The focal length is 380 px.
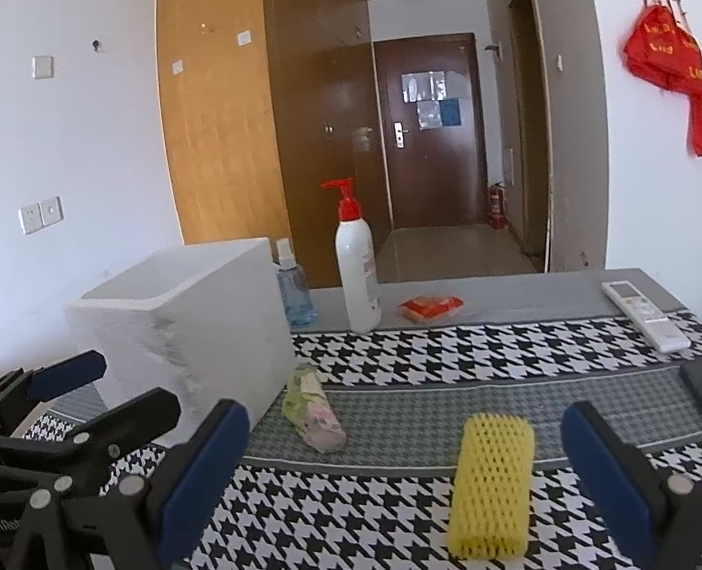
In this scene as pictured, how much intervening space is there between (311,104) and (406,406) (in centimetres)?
183.5

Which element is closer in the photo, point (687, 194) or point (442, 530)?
point (442, 530)

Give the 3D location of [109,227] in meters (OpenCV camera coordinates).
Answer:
(-0.957, -0.226, 1.274)

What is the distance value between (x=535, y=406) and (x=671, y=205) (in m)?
1.34

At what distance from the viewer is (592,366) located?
33.9 centimetres

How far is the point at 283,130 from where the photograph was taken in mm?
1513

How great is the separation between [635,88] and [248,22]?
4.994ft

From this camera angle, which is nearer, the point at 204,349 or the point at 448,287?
the point at 204,349

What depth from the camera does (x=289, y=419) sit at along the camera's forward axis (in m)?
0.34

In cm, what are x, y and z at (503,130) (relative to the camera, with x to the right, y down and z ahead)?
(141.0, -148.9, 321.8)

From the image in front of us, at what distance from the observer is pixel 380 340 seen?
18.83 inches

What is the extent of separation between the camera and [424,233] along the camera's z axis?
3.73 metres

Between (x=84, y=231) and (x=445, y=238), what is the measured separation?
9.826 feet

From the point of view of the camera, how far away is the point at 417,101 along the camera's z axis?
3.49 metres

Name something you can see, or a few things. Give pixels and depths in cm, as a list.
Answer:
- box [186,331]: 27.7 cm

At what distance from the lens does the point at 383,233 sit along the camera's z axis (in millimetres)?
3535

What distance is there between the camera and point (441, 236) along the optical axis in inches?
139.52

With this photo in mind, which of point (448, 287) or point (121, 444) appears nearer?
point (121, 444)
